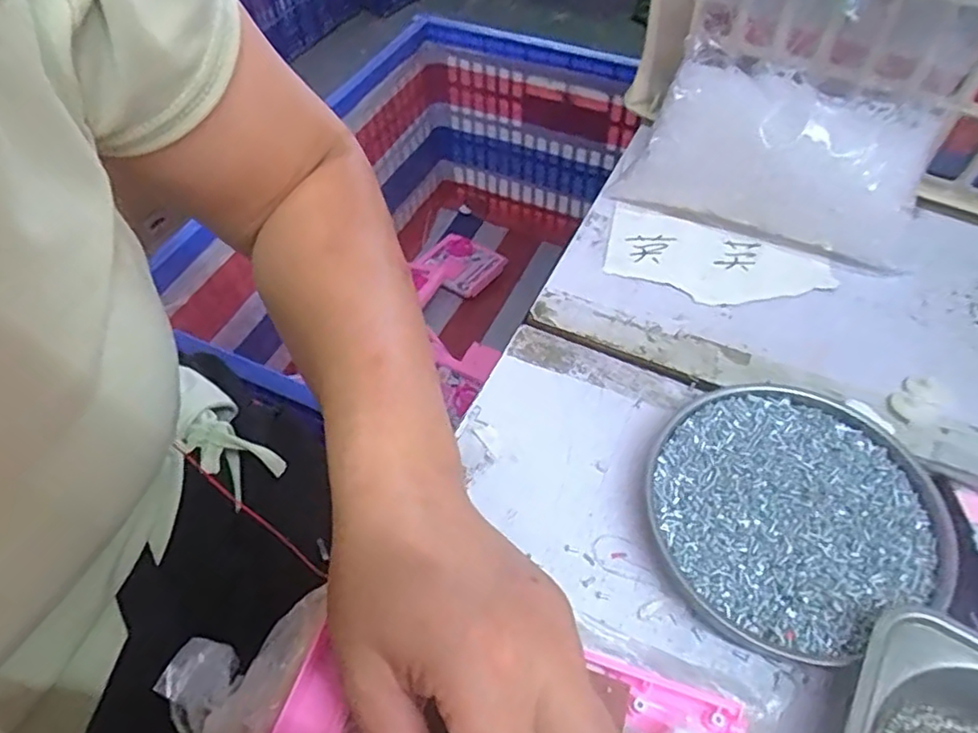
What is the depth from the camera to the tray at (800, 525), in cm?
30.4
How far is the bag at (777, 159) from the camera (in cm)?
42.0
